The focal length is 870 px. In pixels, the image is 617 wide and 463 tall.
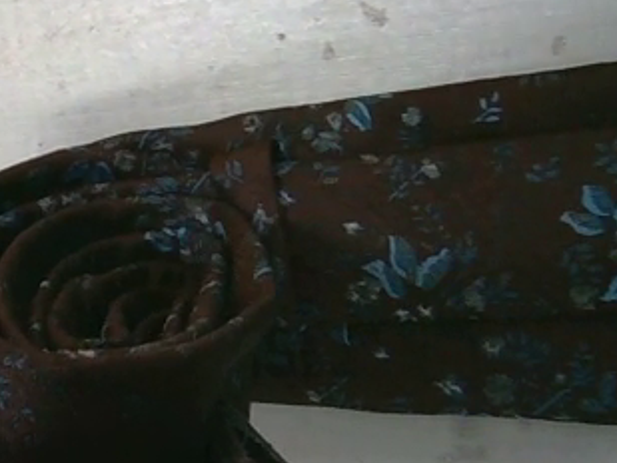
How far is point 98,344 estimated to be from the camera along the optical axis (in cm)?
13.2

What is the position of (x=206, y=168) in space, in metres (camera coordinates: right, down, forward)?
(-0.022, -0.013, 0.181)

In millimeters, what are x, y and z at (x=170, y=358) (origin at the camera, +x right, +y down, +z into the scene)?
(-17, 16, 106)

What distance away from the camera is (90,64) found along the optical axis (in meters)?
0.192

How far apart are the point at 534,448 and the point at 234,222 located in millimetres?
80

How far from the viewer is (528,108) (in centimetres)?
16.8

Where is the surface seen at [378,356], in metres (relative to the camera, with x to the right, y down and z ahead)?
(0.014, 0.026, 0.183)

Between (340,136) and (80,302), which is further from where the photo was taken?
(340,136)

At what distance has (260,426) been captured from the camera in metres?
0.202

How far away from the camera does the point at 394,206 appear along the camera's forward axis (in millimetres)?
173

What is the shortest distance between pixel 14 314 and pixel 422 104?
0.087m

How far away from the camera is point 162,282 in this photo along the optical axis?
14.6 centimetres

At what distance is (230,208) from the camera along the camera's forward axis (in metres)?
0.169

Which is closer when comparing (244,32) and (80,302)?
(80,302)

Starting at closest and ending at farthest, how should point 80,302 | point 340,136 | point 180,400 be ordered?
point 180,400 < point 80,302 < point 340,136

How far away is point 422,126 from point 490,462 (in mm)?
73

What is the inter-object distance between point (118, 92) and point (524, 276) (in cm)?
9.3

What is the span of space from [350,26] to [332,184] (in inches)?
1.21

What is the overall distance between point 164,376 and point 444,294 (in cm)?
8.1

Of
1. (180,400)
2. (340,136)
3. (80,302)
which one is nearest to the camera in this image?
(180,400)

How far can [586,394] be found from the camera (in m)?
0.174

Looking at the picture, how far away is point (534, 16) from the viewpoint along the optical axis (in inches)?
6.70
